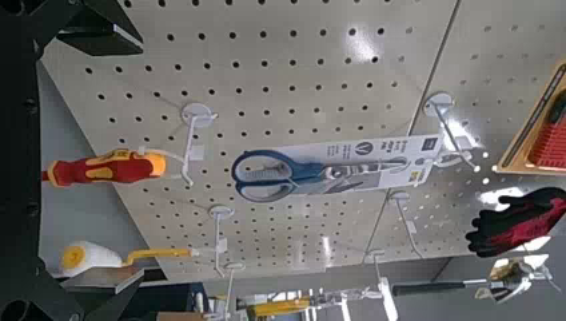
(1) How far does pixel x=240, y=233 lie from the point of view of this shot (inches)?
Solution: 19.4
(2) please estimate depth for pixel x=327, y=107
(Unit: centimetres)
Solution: 33.6
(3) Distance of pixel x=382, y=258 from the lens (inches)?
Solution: 23.8
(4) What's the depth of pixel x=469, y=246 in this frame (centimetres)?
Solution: 42.8
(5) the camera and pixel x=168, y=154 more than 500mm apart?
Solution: Nope.
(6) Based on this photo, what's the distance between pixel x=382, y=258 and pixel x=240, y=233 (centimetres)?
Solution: 31.1
